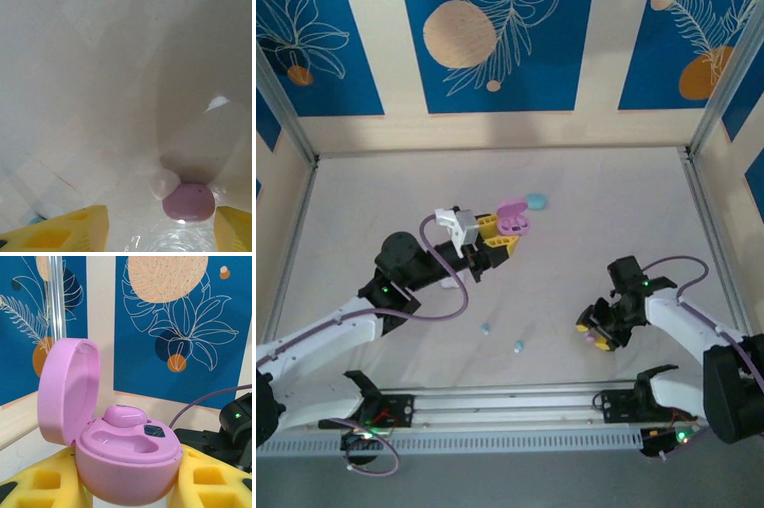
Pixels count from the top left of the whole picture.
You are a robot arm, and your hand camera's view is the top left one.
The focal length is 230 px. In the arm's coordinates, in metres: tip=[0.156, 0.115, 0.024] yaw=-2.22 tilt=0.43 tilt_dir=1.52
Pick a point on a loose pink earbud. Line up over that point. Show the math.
Loose pink earbud: at (189, 202)
Going straight down, the gripper lands at: (162, 214)
Offset right in the image: about 0.010 m
Offset up in the image: about 0.010 m
Image right, in the arm's axes = (cos(yaw), sin(yaw)) = (cos(-2.22), sin(-2.22)) = (-0.605, -0.797)
Image up, in the arm's axes = (-sin(yaw), cos(yaw)) = (0.797, -0.605)
Move = offset right * image right + offset up * image up = 0.010 * (-0.605, -0.797) + 0.010 * (0.797, -0.605) = (0.002, -0.014) m
Goal = tip + move = (0.156, 0.115) + (0.002, -0.014) = (0.158, 0.101) m
Distance to move = sqrt(0.002^2 + (-0.014)^2) = 0.014 m
Lined up already (within 0.02 m)? 0.014 < 0.02, so yes
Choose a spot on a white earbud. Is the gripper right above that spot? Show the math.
White earbud: at (164, 183)
Going straight down, the gripper lands at: (162, 214)
Offset right in the image: about -0.001 m
Offset up in the image: about 0.012 m
Image right, in the arm's axes = (cos(yaw), sin(yaw)) = (cos(-2.22), sin(-2.22)) = (-0.605, -0.797)
Image up, in the arm's axes = (-sin(yaw), cos(yaw)) = (0.797, -0.605)
Move = offset right * image right + offset up * image up = -0.001 * (-0.605, -0.797) + 0.012 * (0.797, -0.605) = (0.010, -0.006) m
Goal = tip + move = (0.156, 0.115) + (0.010, -0.006) = (0.166, 0.109) m
Distance to move = sqrt(0.010^2 + (-0.006)^2) = 0.012 m
Lined up (within 0.02 m)? 0.012 < 0.02, so yes
